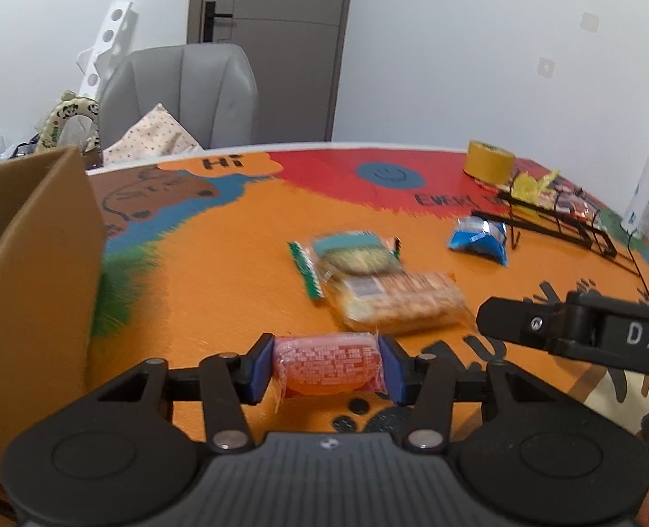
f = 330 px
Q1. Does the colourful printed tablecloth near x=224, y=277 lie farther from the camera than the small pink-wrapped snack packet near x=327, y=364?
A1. Yes

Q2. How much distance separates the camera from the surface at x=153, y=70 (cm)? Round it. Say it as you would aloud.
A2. Seventy-six centimetres

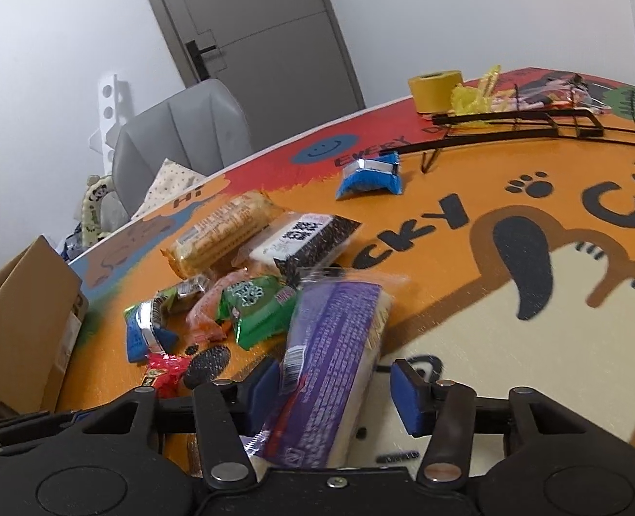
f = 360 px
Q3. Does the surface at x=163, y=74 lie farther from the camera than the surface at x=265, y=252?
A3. Yes

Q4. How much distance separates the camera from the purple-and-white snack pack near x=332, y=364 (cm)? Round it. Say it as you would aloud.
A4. Thirteen centimetres

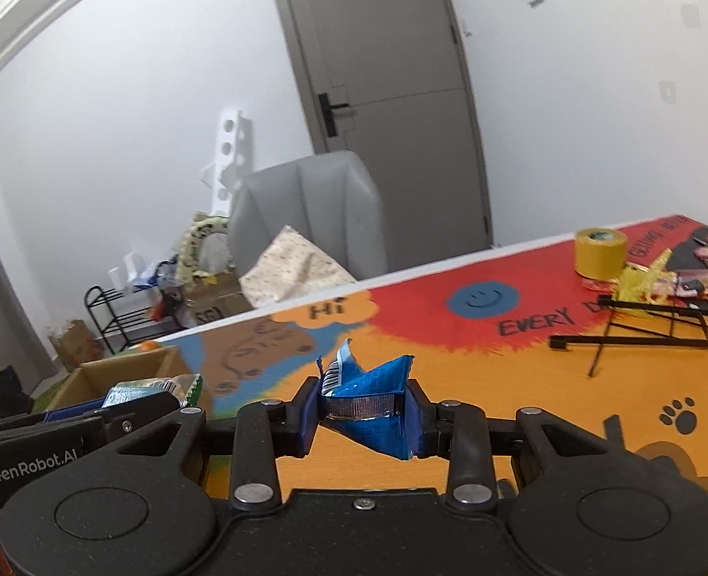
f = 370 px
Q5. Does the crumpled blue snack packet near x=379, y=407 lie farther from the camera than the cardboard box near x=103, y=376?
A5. No

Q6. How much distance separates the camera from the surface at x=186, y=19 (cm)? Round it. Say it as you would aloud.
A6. One hundred forty-five centimetres

